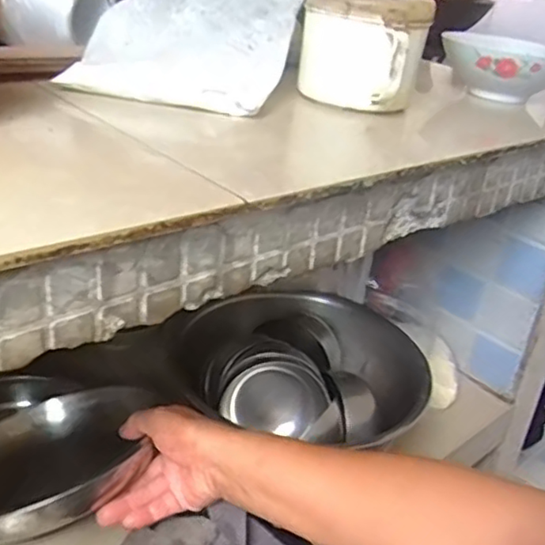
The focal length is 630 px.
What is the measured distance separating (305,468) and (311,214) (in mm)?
180

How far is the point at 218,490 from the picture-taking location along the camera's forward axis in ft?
1.59

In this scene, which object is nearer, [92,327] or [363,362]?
[92,327]

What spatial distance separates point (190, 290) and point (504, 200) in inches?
14.56

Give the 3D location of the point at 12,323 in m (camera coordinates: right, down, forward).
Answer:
(-0.124, 0.025, 0.300)

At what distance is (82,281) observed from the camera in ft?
1.04

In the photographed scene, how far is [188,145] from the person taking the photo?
519 millimetres

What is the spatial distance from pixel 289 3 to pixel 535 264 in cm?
43.2

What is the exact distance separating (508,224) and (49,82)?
1.844 ft

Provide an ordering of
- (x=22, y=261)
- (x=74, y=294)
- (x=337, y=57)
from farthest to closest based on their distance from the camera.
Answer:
1. (x=337, y=57)
2. (x=74, y=294)
3. (x=22, y=261)

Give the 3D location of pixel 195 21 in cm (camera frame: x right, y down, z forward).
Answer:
(-7.2, -23.5, 59.0)

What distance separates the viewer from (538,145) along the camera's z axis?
1.926 feet

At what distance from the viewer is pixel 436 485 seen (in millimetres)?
406

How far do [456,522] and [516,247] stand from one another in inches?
19.22

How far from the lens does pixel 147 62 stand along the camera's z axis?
0.54 meters

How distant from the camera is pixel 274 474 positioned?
455mm

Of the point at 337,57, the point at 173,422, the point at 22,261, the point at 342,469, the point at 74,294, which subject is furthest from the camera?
the point at 337,57

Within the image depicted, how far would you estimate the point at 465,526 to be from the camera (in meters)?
0.39

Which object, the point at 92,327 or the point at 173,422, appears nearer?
the point at 92,327

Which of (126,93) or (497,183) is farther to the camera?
(497,183)

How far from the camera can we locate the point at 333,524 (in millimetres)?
429

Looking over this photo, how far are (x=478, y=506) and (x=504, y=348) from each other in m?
0.50

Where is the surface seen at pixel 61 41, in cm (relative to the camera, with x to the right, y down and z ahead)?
(-18.6, -20.3, 55.3)
